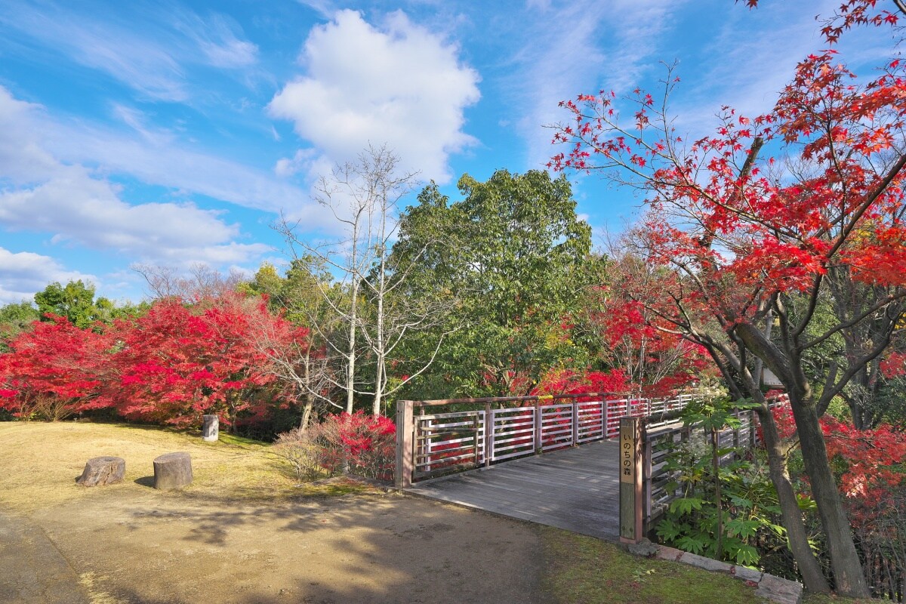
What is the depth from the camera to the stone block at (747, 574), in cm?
362.7
